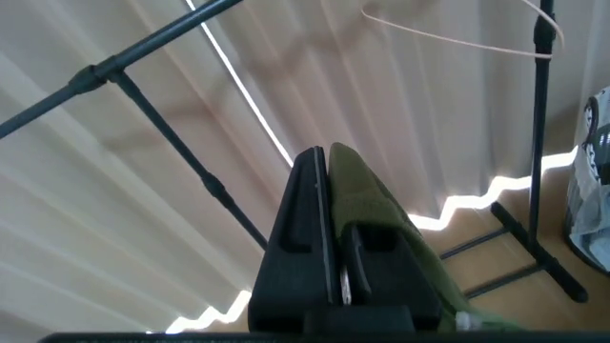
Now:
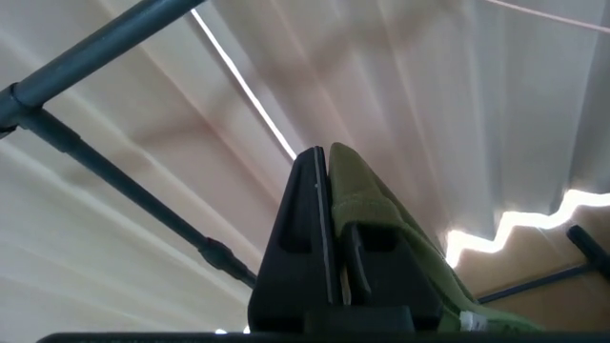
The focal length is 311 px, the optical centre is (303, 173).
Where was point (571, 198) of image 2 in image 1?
[497, 183]
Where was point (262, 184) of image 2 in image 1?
[247, 158]
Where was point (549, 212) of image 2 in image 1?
[480, 194]
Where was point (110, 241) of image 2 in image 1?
[122, 205]
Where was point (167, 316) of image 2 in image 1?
[161, 286]
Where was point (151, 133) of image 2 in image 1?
[166, 111]
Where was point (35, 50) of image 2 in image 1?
[95, 47]
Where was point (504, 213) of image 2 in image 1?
[448, 198]
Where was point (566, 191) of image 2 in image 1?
[493, 178]
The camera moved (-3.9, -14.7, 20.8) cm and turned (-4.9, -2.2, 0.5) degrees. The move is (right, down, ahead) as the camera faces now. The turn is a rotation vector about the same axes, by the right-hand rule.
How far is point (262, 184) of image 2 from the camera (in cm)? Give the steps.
In image 1: (247, 158)
Lens distortion: small
Corrected for the turn = (247, 158) rotated by (4.9, 2.2, -0.5) degrees = (259, 132)
Shift in y = 132 - 184 = -52 px
Pixels from centre = 132 - 173 = -41 px
Depth = (focal length · move down - pixels from centre · move ahead) / shift = (311 · (-14.7) - (-41) · 20.8) / (-52) = (-4571.7 - (-852.8)) / (-52) = -3718.9 / (-52) = 71.5 cm
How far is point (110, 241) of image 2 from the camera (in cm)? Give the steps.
In image 1: (122, 205)
Lens distortion: small
Corrected for the turn = (122, 205) rotated by (4.9, 2.2, -0.5) degrees = (139, 179)
Shift in y = 179 - 241 = -62 px
Pixels from centre = 179 - 173 = 6 px
Depth = (focal length · move down - pixels from centre · move ahead) / shift = (311 · (-14.7) - 6 · 20.8) / (-62) = (-4571.7 - 124.8) / (-62) = -4696.5 / (-62) = 75.8 cm
